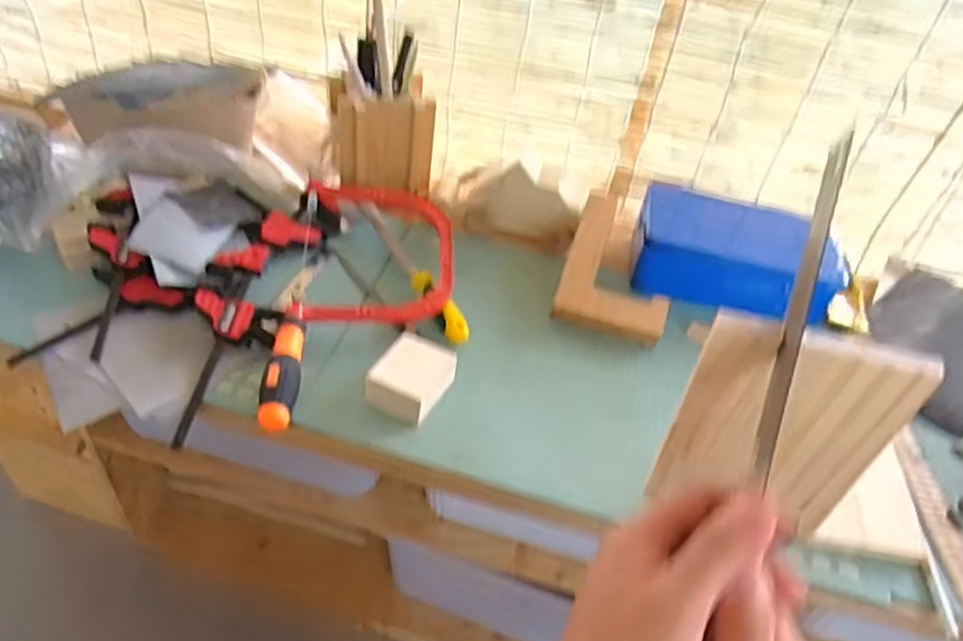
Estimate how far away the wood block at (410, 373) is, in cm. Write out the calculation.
Endpoints: (435, 342), (382, 413)
True size ≈ 7.1 cm
Size in the image = √((435 - 382)² + (413 - 342)²) = 89 px
Focal length ≈ 700 px
Distance from the camera = focal length · true size / size in the image = 700 · 7.1 / 89 = 55.8 cm
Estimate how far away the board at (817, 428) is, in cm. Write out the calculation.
Endpoints: (703, 342), (927, 400)
True size ≈ 12.3 cm
Size in the image = √((927 - 703)² + (400 - 342)²) = 231 px
Distance from the camera = focal length · true size / size in the image = 700 · 12.3 / 231 = 37.3 cm
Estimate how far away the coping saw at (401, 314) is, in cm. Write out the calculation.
Endpoints: (343, 184), (282, 432)
True size ≈ 23.1 cm
Size in the image = √((343 - 282)² + (432 - 184)²) = 255 px
Distance from the camera = focal length · true size / size in the image = 700 · 23.1 / 255 = 63.4 cm
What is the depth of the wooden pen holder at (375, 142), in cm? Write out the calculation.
Endpoints: (417, 74), (416, 194)
True size ≈ 12.7 cm
Size in the image = √((417 - 416)² + (194 - 74)²) = 120 px
Distance from the camera = focal length · true size / size in the image = 700 · 12.7 / 120 = 74.1 cm
